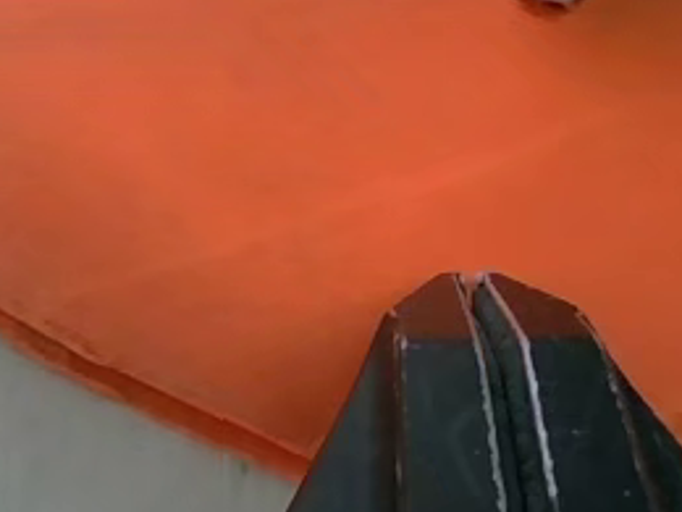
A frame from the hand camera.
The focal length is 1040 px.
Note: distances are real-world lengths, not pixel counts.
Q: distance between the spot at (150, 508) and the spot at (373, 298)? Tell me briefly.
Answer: About 2.9 centimetres, straight-line.
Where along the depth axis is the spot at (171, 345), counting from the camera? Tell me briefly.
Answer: 9.8 centimetres, roughly.
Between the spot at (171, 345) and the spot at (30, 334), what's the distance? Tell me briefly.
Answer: ~1.4 centimetres
